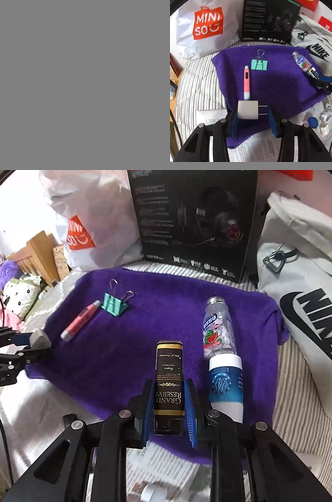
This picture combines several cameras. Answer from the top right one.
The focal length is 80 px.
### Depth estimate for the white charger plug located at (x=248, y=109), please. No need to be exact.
About 10 centimeters.

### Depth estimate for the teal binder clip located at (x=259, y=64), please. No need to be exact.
About 20 centimeters.

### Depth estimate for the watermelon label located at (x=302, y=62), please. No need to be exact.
About 22 centimeters.

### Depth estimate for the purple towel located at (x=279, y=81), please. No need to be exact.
About 19 centimeters.

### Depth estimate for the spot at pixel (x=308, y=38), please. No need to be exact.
About 23 centimeters.

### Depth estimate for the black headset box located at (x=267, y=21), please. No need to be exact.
About 21 centimeters.

